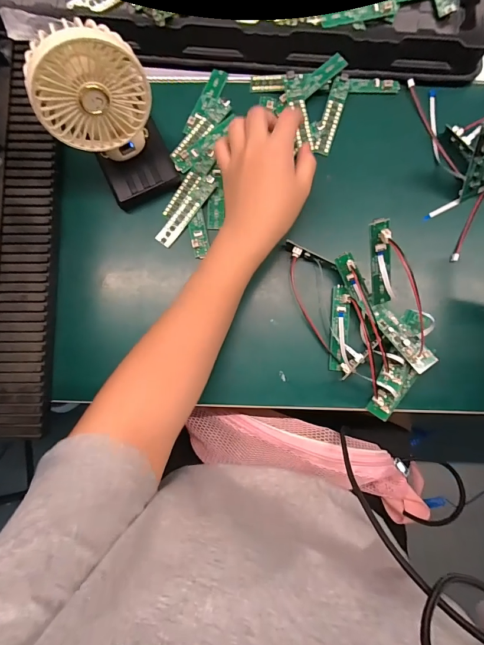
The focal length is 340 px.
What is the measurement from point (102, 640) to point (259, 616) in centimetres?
8.7

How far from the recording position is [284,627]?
0.662 feet

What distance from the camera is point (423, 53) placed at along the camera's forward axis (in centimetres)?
34.9

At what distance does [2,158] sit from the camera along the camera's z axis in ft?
1.121

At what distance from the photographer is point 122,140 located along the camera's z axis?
1.011 feet

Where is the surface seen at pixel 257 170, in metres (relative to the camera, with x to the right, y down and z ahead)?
(0.013, -0.126, 0.285)

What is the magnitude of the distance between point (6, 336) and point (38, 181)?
0.511 feet

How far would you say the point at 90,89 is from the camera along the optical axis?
266mm

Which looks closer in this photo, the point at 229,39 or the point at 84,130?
the point at 84,130

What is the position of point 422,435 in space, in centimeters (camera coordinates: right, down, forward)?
(26.8, 16.8, 51.0)

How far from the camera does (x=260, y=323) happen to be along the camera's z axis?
0.347m

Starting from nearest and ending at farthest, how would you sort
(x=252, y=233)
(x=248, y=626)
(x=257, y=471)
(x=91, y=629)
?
(x=91, y=629) → (x=248, y=626) → (x=252, y=233) → (x=257, y=471)

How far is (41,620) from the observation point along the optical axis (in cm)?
15.9

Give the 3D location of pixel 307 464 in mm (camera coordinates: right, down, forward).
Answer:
(69, 151, 366)

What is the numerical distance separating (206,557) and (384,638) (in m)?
0.119

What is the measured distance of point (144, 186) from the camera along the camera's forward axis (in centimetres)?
34.3

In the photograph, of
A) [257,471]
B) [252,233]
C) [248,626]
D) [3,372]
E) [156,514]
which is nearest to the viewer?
[248,626]

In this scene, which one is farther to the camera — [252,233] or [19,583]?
[252,233]

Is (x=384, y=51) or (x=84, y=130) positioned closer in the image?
(x=84, y=130)

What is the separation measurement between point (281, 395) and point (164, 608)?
0.623ft

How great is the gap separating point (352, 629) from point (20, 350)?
346 millimetres

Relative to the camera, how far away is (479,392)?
14.14 inches

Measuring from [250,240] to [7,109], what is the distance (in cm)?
28.6
